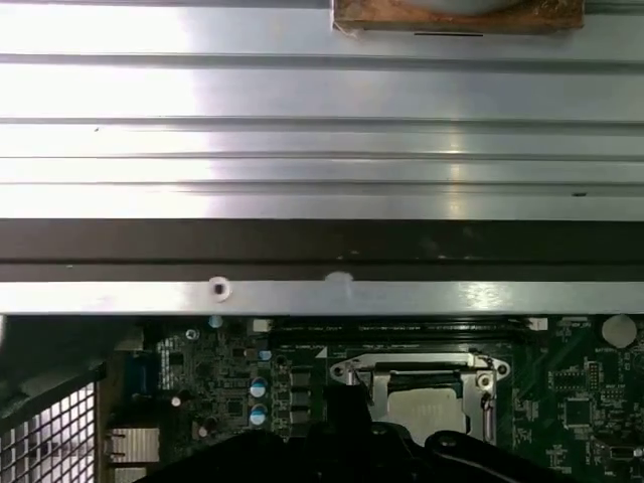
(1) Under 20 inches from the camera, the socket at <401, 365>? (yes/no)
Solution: yes
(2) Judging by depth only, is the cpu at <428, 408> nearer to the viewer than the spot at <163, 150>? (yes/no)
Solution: yes
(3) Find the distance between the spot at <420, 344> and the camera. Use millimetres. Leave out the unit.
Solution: 226
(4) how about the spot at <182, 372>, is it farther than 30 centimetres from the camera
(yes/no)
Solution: no
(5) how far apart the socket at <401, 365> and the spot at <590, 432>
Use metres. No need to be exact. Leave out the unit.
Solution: 0.12
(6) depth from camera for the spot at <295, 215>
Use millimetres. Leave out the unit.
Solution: 260
